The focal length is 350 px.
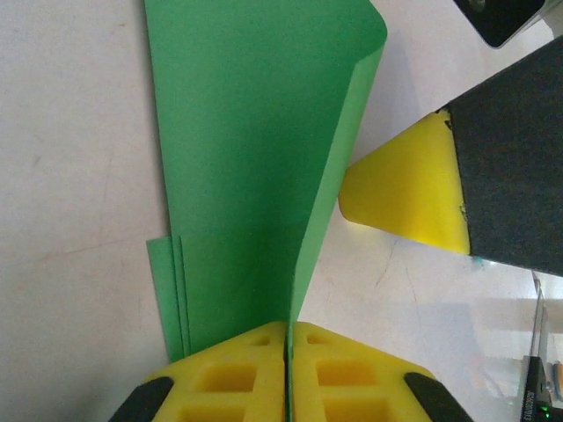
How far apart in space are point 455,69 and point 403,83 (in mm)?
177

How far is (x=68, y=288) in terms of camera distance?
0.224 feet

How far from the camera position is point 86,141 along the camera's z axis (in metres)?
0.075

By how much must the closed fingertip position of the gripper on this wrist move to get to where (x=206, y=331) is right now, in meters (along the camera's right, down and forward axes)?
(-0.021, -0.004, -0.004)

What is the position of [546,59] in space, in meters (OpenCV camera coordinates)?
(0.059, -0.034, 0.076)

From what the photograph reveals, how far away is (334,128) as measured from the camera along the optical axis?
0.133m

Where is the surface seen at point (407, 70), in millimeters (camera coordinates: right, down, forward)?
(90, -100, 246)

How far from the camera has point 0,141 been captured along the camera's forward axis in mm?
64

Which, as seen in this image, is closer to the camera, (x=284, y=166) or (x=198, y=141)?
(x=198, y=141)

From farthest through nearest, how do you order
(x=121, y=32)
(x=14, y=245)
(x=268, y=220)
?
(x=268, y=220)
(x=121, y=32)
(x=14, y=245)

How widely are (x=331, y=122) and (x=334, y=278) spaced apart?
0.061 meters

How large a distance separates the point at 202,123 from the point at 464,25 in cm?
48.1

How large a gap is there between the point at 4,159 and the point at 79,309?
32mm

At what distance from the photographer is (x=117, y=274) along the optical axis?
7.6 cm

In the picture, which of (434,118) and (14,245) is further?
(434,118)

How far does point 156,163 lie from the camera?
3.43 inches

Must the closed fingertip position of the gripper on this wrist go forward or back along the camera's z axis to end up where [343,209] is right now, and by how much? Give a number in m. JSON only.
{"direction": "forward", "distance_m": 0.048}

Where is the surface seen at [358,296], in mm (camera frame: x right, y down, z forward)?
(33, 37, 149)

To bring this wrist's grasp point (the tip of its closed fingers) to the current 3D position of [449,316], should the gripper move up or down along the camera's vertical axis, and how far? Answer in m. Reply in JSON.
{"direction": "down", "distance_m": 0.037}

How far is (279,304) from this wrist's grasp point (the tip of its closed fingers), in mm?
14

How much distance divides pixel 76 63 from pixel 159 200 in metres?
0.035

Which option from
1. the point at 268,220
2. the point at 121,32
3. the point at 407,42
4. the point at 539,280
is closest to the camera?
the point at 121,32

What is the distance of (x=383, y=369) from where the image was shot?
2.56 inches

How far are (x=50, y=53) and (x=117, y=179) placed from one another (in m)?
0.029

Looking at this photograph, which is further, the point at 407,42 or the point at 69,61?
the point at 407,42

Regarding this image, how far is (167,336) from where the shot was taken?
0.269 ft

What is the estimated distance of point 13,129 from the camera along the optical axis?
6.6 cm
